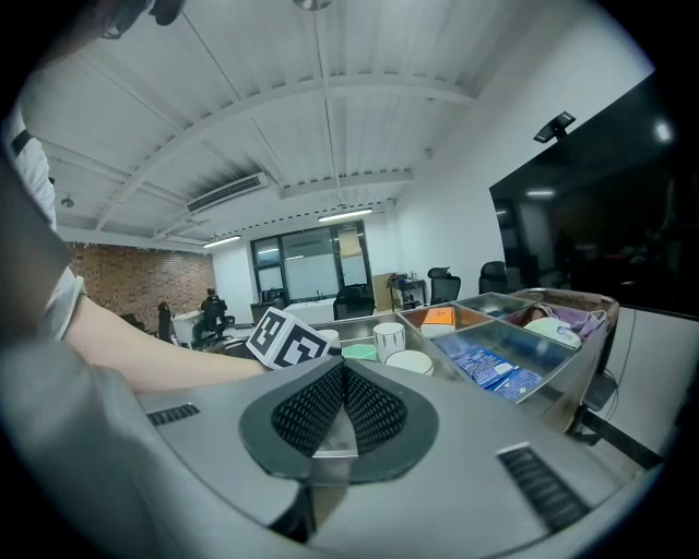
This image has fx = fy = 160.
**From this vantage point, how far off is pixel column 204, row 236 (cm)? Digits only.**
365

**How far is pixel column 234, row 275 from where the picture was taken (cm)? Digits only.**
418

**Find the real distance, not the image one, between pixel column 417, row 187 and pixel column 379, row 206. Measure in cm. Digits only.**
156

**How far into the scene is pixel column 379, row 206, counting from the camera (cm)? Digits only.**
409

